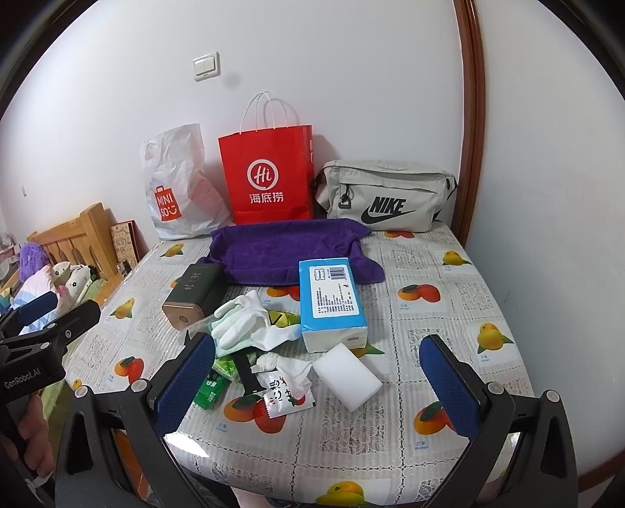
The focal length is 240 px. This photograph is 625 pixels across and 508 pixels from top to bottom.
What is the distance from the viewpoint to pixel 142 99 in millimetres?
522

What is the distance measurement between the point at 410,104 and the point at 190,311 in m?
0.750

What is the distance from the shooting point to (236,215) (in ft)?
2.187

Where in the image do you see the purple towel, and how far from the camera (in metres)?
[289,248], 0.563 metres

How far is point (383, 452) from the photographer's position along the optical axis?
0.211 meters

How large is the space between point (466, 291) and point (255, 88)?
29.79 inches

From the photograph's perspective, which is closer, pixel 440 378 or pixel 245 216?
pixel 440 378

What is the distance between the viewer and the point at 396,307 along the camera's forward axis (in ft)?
1.318

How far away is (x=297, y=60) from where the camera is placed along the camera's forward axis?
492mm

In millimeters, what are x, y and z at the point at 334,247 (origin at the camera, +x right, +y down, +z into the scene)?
(38, -42, 548)

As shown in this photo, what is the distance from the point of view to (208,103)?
1.845 ft

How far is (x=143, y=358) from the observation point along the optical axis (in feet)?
1.025

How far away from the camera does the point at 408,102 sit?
0.546m

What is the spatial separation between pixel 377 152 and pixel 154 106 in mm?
777

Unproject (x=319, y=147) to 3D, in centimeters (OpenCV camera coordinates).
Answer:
(0.5, -34.8, 64.8)

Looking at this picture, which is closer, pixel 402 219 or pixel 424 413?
pixel 424 413

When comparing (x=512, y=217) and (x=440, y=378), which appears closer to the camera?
(x=440, y=378)

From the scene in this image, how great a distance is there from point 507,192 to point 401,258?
36.2 cm
